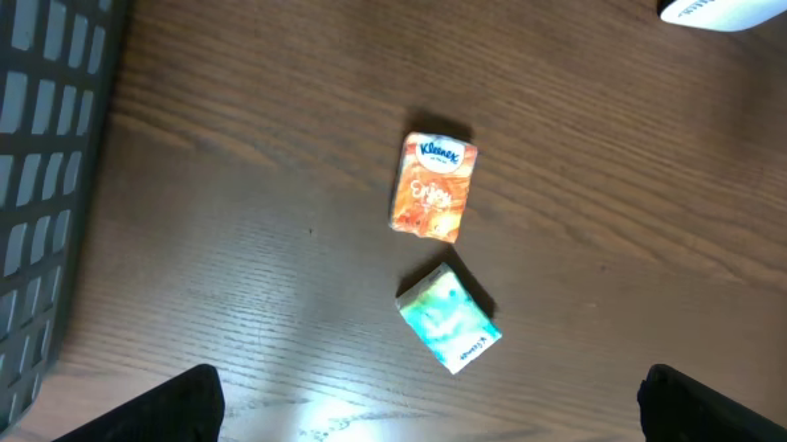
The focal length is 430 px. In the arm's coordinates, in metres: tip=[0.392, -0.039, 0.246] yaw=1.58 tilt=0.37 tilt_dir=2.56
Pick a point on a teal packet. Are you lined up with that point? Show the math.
Teal packet: at (445, 318)
Where the gripper would land: (358, 233)
Error right in the picture ≈ 0.064 m
Error up in the picture ≈ -0.064 m
Picture right, in the arm's axes = (cos(yaw), sin(yaw)) = (cos(1.58), sin(1.58)) = (-0.009, 1.000)
Picture up, in the arm's axes = (-sin(yaw), cos(yaw)) = (-1.000, -0.009)
Move = error right × picture right + error up × picture up = 0.064 × (-0.009, 1.000) + (-0.064) × (-1.000, -0.009) = (0.063, 0.065) m
New position = tip + move = (0.392, -0.039) + (0.063, 0.065) = (0.455, 0.026) m
Distance to move = √(0.063² + 0.065²) = 0.091 m
Lined up (within 0.02 m)? 0.091 ≥ 0.02, so no
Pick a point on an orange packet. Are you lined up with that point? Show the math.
Orange packet: at (437, 158)
Where the gripper would land: (358, 233)
Error right in the picture ≈ 0.056 m
Error up in the picture ≈ 0.058 m
Picture right, in the arm's axes = (cos(yaw), sin(yaw)) = (cos(1.58), sin(1.58)) = (-0.009, 1.000)
Picture up, in the arm's axes = (-sin(yaw), cos(yaw)) = (-1.000, -0.009)
Move = error right × picture right + error up × picture up = 0.056 × (-0.009, 1.000) + 0.058 × (-1.000, -0.009) = (-0.059, 0.055) m
New position = tip + move = (0.392, -0.039) + (-0.059, 0.055) = (0.333, 0.016) m
Distance to move = √((-0.059)² + 0.055²) = 0.081 m
Lined up (within 0.02 m)? 0.081 ≥ 0.02, so no
